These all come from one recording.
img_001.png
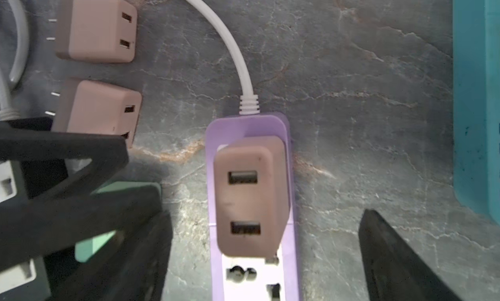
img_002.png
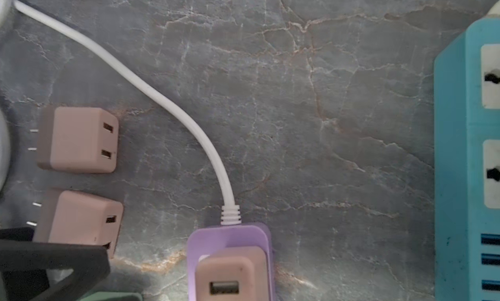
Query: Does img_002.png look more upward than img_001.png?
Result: Yes.
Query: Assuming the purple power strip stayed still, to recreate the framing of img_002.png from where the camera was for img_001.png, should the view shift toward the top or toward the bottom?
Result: Toward the top.
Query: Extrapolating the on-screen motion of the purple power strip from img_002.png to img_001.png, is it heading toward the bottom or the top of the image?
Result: The top.
